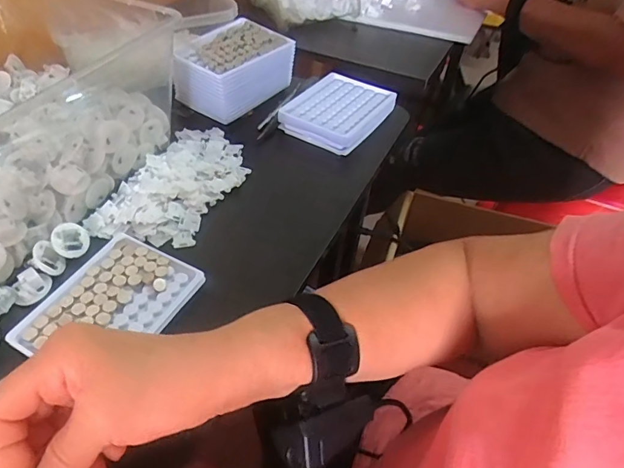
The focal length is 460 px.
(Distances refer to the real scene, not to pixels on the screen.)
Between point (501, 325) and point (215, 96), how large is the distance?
400mm

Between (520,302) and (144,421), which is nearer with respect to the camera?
(144,421)

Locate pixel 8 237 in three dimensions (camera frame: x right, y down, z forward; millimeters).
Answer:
(-257, 3, 367)

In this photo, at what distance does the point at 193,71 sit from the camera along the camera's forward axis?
535mm

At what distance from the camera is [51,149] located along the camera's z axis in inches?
16.35

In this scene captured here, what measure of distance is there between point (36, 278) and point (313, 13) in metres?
0.612

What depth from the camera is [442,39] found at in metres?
0.796

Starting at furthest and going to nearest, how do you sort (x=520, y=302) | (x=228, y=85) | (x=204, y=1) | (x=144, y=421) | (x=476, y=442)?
(x=204, y=1), (x=228, y=85), (x=520, y=302), (x=476, y=442), (x=144, y=421)

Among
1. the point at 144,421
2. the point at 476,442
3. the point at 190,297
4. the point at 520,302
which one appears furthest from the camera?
the point at 190,297

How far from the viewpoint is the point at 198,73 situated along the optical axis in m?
0.532

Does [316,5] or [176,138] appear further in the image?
[316,5]

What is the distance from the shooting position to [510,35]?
895mm

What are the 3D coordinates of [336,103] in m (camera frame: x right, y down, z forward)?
(0.030, -0.165, 0.582)

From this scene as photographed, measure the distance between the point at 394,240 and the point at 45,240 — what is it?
0.454 metres

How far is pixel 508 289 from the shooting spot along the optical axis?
0.323 meters

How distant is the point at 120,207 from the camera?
0.438 meters

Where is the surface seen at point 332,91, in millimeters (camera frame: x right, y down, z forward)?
(26, -187, 603)

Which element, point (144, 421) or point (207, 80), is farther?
point (207, 80)

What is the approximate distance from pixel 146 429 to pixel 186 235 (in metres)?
0.239

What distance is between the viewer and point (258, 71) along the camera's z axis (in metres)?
0.546

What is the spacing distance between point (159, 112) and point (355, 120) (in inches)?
8.98

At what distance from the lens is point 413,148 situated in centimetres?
103.2
